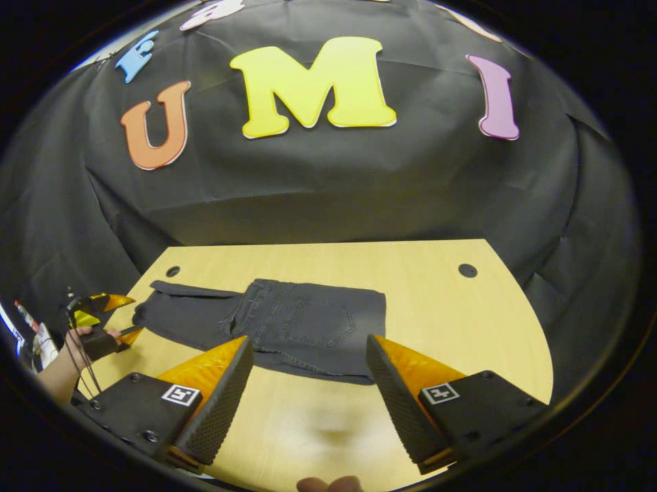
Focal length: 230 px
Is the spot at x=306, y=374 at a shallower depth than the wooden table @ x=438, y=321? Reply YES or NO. YES
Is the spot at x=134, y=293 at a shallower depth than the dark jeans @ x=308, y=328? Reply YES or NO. NO
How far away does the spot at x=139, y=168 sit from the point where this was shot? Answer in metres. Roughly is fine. 0.43 metres
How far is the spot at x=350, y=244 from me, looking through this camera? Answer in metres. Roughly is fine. 0.62 metres
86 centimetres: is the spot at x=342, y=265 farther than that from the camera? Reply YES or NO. NO
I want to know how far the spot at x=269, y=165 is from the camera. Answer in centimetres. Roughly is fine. 48 centimetres
